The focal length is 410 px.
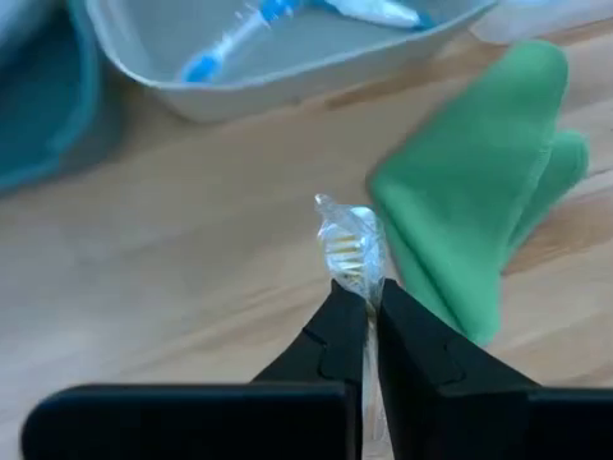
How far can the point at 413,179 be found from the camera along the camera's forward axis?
0.828ft

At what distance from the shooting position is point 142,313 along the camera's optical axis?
0.806ft

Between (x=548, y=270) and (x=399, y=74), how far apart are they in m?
0.162

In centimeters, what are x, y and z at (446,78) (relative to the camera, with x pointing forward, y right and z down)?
(26.7, 9.2, -9.9)

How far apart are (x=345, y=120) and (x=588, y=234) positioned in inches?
7.14

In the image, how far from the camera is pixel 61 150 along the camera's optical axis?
18.3 cm

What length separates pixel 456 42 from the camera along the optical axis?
0.267m

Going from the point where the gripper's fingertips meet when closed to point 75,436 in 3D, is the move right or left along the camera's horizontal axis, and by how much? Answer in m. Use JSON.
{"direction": "left", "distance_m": 0.036}

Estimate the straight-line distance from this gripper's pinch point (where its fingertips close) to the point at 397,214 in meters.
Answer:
0.152

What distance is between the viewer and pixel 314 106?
0.259 meters

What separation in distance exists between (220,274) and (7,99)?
0.154 m

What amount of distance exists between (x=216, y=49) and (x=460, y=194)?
0.169 meters

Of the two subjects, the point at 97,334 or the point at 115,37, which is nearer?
the point at 115,37

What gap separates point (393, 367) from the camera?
2.94 inches

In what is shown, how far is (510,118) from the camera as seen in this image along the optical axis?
238 millimetres

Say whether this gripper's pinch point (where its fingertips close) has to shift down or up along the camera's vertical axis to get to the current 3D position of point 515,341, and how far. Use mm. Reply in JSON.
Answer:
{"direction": "down", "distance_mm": 53}

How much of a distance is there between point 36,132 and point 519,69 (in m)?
0.282

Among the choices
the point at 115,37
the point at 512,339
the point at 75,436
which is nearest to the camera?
the point at 75,436

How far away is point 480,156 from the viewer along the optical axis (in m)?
0.243

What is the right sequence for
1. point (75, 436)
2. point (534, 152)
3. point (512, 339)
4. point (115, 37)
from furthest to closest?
point (512, 339) → point (534, 152) → point (115, 37) → point (75, 436)

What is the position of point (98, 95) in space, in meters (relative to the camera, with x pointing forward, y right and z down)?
(0.179, -0.087, -0.057)

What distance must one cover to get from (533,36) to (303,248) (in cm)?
21.2

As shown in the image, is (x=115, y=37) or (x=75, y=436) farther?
(x=115, y=37)

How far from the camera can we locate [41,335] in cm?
24.0

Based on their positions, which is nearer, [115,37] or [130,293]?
[115,37]

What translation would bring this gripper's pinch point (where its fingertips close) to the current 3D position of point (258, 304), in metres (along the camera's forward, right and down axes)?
(0.143, -0.044, 0.025)

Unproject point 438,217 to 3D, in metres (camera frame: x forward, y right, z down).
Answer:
(0.251, 0.082, -0.007)
